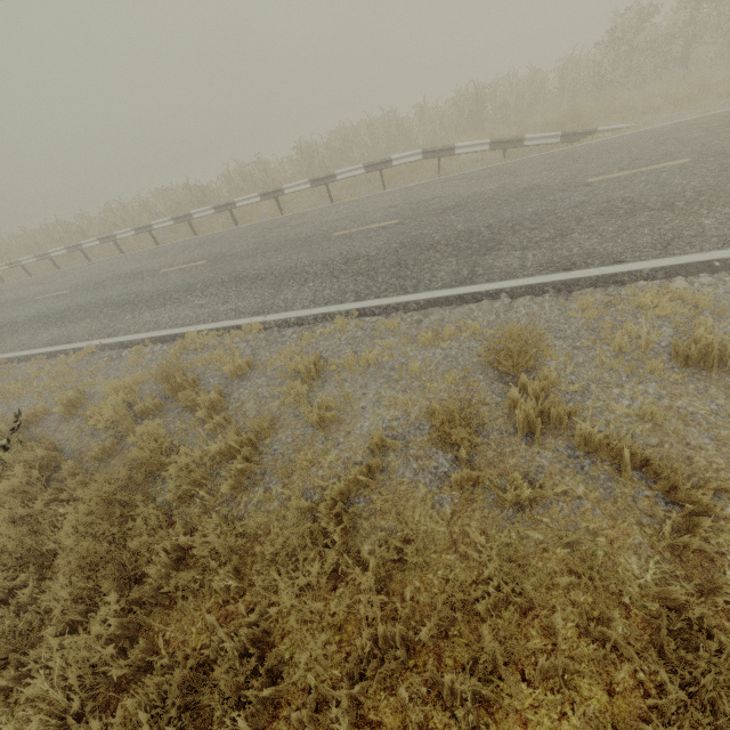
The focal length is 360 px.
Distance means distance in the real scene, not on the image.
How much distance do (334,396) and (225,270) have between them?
21.2 feet

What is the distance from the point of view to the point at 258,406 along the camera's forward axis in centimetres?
529

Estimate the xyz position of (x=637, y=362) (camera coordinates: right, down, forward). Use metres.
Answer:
(3.03, -0.03, 4.06)

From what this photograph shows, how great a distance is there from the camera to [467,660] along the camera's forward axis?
2.50 m

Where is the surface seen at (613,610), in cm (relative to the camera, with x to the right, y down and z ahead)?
(165, 164, 243)

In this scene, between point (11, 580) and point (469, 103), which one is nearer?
point (11, 580)

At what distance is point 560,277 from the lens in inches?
215

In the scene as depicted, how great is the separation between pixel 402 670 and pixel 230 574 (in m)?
1.72

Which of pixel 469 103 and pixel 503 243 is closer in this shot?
pixel 503 243

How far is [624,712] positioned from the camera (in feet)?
7.42

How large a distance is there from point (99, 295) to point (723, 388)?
14023 millimetres

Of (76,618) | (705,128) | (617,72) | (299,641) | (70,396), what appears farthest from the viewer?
(617,72)

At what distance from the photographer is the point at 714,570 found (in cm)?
262

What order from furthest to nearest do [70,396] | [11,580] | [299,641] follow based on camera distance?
[70,396] → [11,580] → [299,641]

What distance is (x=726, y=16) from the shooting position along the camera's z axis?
1170cm

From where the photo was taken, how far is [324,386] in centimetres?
523

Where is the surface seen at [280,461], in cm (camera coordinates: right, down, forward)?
(-102, 116, 438)

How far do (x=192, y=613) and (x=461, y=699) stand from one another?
7.95ft

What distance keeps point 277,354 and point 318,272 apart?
8.41 feet

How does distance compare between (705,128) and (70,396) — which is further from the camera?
(705,128)
